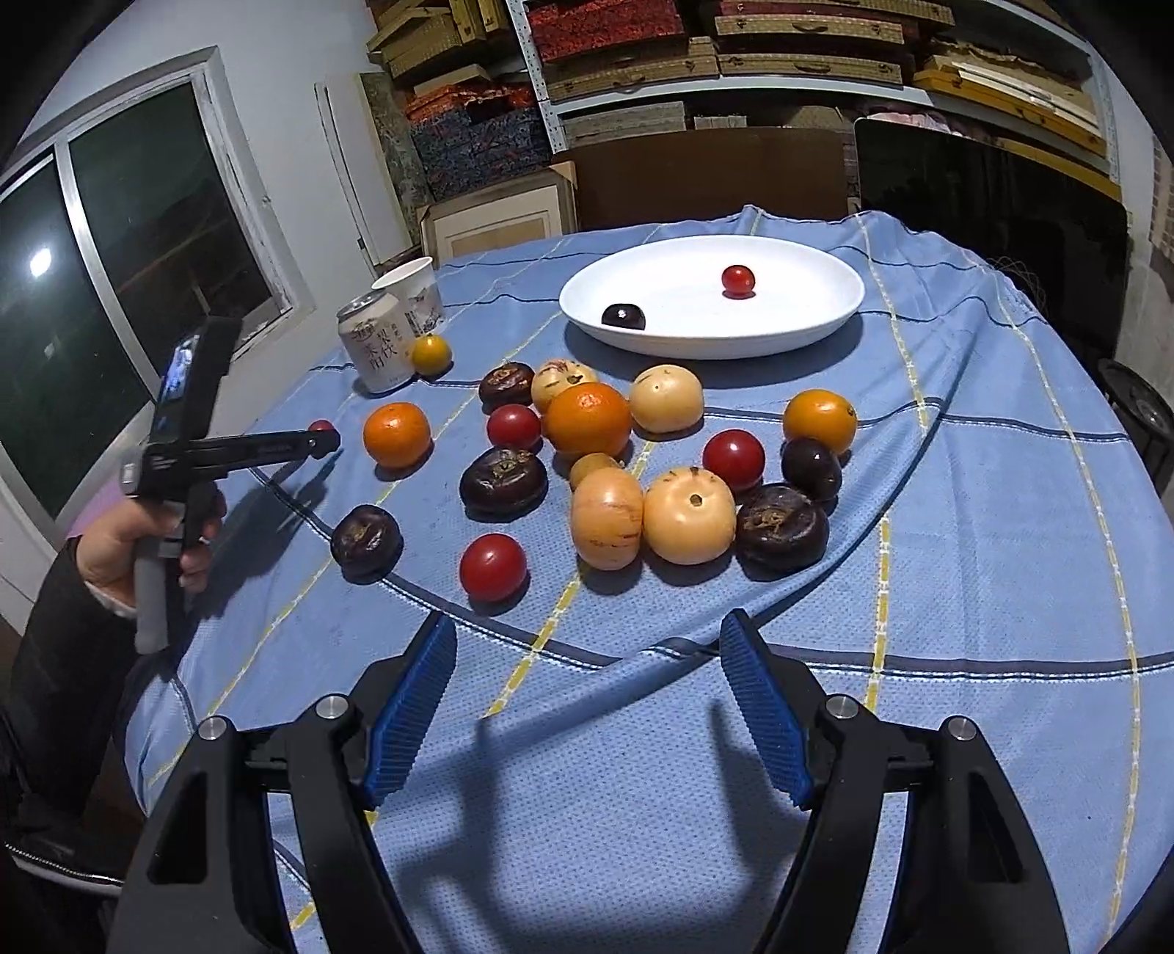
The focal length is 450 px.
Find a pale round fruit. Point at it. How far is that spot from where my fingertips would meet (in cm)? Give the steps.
Where the fingertips would meet: at (593, 624), depth: about 12.9 cm
Pale round fruit: at (666, 398), depth: about 23.7 cm
Ahead = object depth - fingertip depth = 23.7 - 12.9 = 10.8 cm
Right of the fingertips: about 4.0 cm
Down from the fingertips: about -9.1 cm
Distance = sqrt(ahead^2 + right^2 + down^2) = sqrt(10.8^2 + 4.0^2 + (-9.1)^2) = 14.7 cm
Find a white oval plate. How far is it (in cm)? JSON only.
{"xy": [805, 293], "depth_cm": 33.7}
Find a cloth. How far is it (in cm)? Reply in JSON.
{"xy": [621, 710], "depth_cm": 15.4}
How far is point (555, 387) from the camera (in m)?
0.25
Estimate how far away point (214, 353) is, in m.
0.20
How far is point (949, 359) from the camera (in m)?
0.21
